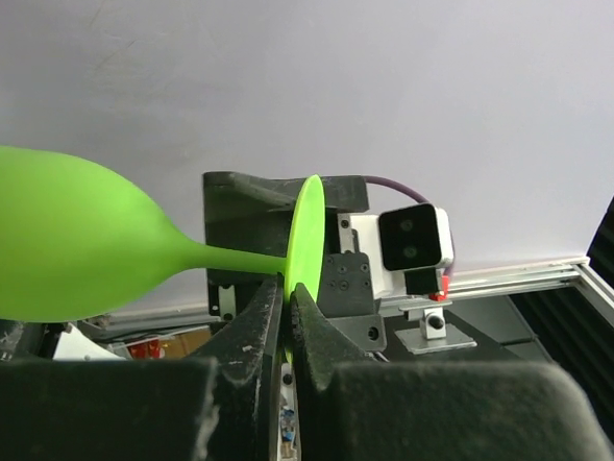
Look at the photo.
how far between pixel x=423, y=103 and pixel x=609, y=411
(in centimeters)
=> About 290.4cm.
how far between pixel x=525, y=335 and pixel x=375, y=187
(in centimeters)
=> About 269.0cm.
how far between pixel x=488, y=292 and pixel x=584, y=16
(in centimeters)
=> About 44.8cm.
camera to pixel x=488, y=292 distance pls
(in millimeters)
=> About 756mm.
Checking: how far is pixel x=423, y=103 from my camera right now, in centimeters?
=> About 56.4cm.
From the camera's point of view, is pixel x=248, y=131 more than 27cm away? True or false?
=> True.
